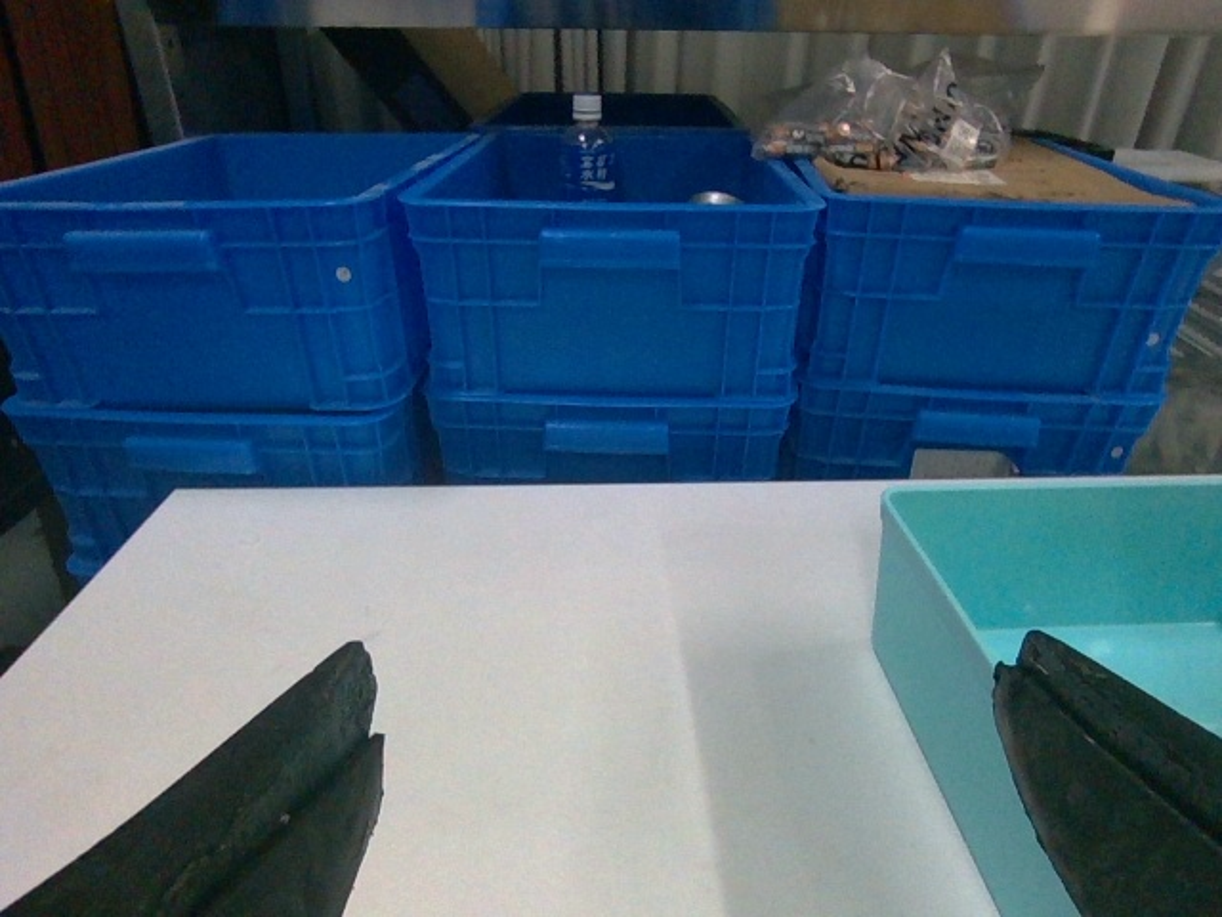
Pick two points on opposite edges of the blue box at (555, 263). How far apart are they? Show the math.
Actual size ≈ 28.9 cm
Opposite edges: (421, 263), (802, 263)
Size in the image = 802 - 421 = 381 px
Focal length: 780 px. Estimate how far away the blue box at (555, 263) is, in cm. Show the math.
Distance from the camera = focal length * actual size / size in the image = 780 * 28.9 / 381 = 59.2 cm
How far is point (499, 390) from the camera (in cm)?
63.8
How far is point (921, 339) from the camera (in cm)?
65.0
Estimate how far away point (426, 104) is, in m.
1.300
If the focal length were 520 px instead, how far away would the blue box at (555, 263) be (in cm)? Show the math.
Distance from the camera = focal length * actual size / size in the image = 520 * 28.9 / 381 = 39.4 cm
